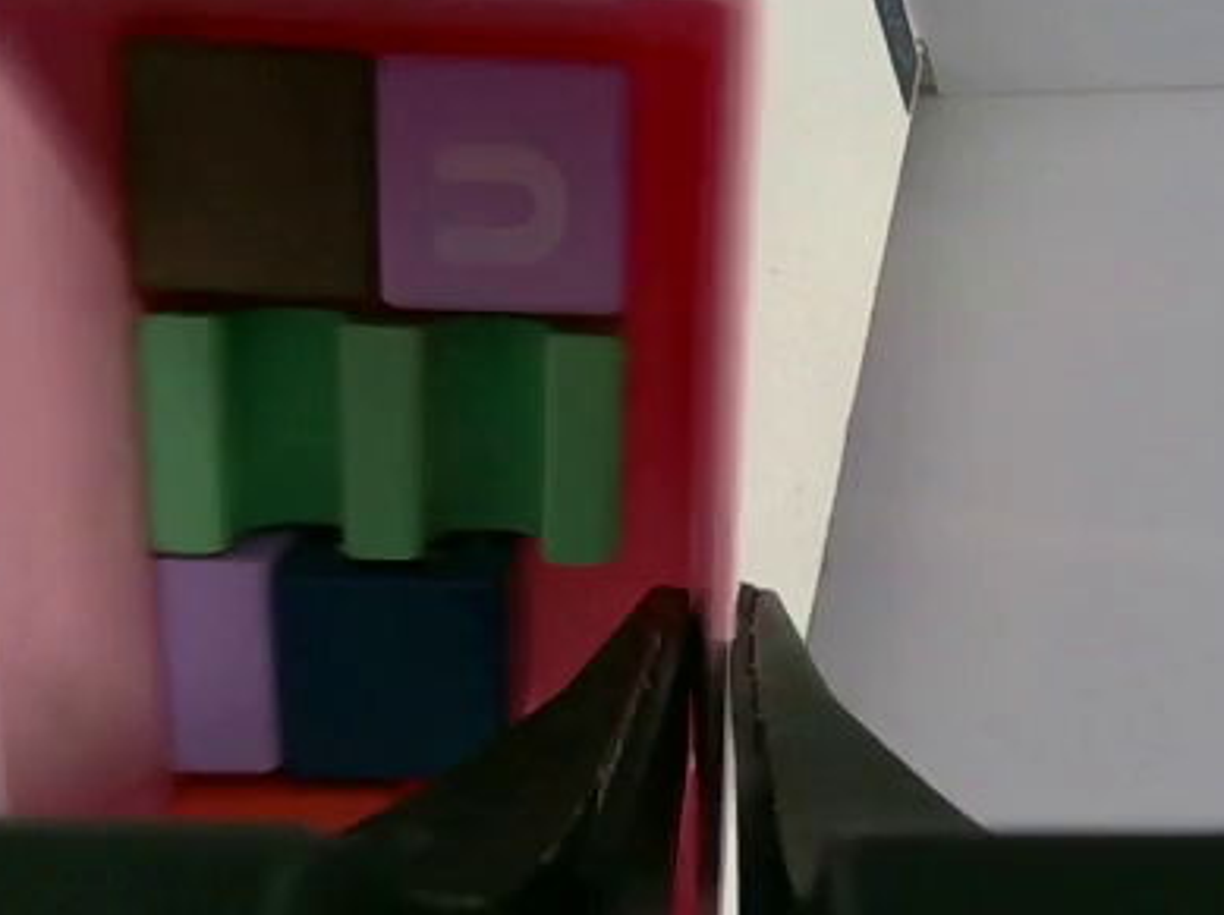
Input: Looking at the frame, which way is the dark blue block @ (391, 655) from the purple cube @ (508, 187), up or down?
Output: down
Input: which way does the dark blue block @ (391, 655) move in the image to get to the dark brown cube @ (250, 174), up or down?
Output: up
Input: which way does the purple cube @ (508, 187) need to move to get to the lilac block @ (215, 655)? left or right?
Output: left
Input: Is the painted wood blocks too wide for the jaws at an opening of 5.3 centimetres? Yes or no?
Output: no
